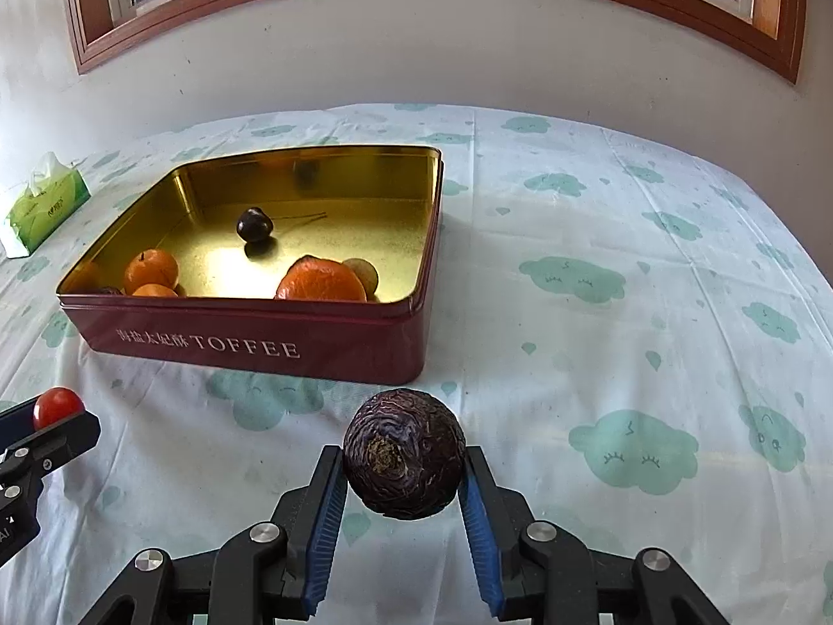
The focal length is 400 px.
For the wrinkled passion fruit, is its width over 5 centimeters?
no
